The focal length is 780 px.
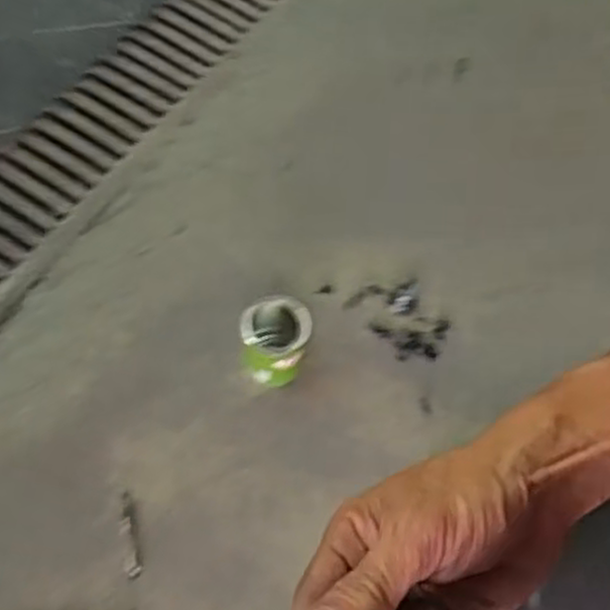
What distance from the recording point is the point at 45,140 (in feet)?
5.610

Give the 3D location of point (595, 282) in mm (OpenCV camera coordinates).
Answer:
(525, -39, 1446)

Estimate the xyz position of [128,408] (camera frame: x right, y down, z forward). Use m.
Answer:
(-0.310, 0.182, 1.356)

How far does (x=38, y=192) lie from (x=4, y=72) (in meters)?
0.326

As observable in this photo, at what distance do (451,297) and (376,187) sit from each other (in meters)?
0.298

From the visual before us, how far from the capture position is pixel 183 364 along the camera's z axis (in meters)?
1.413

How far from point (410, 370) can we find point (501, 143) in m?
0.564

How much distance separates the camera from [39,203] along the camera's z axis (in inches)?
64.32

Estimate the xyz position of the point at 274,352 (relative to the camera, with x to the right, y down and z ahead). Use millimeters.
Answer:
(-52, 80, 1294)

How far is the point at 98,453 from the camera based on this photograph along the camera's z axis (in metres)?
1.306

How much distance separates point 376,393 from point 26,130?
975mm

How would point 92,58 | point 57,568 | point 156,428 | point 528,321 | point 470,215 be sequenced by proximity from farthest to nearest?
point 92,58 > point 470,215 > point 528,321 > point 156,428 > point 57,568

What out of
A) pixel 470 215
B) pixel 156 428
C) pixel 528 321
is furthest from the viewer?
pixel 470 215

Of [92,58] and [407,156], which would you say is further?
[92,58]

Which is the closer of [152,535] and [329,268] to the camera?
[152,535]

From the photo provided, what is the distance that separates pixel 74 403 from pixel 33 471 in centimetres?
13.7

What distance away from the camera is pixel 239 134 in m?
1.706

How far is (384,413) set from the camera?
4.473 feet

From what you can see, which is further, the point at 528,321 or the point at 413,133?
the point at 413,133

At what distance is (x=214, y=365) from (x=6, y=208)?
1.929ft

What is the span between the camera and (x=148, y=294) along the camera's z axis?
4.862ft

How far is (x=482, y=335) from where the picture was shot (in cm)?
150.7

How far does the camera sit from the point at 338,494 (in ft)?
4.175
